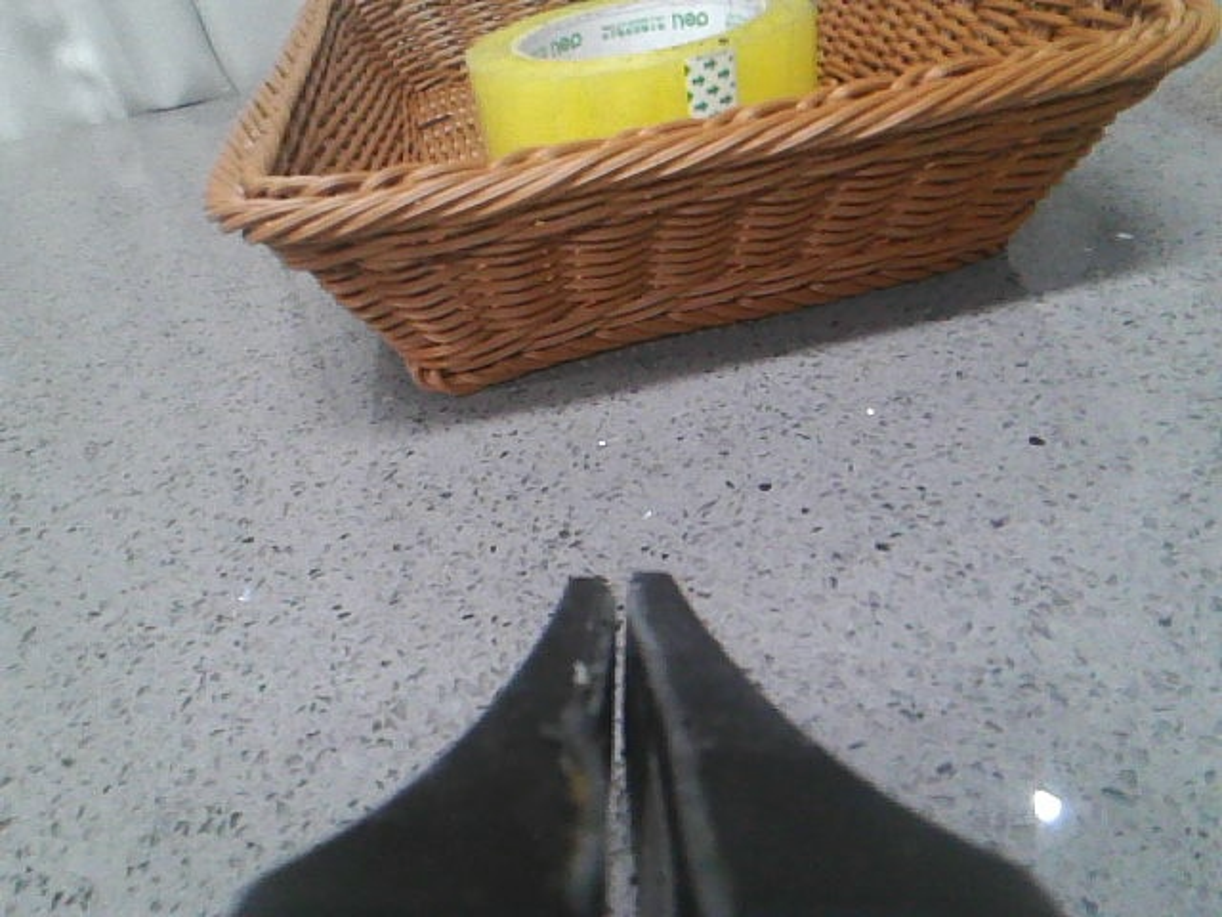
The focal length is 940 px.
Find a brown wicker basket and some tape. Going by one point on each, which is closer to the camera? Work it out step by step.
Brown wicker basket: pixel (537, 258), depth ≈ 21.8 cm
Tape: pixel (583, 71), depth ≈ 26.1 cm
Compare the depths: 21.8 < 26.1
Closer to the camera: brown wicker basket
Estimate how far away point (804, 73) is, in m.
0.28
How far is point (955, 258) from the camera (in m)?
0.26
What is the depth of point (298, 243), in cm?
20.0
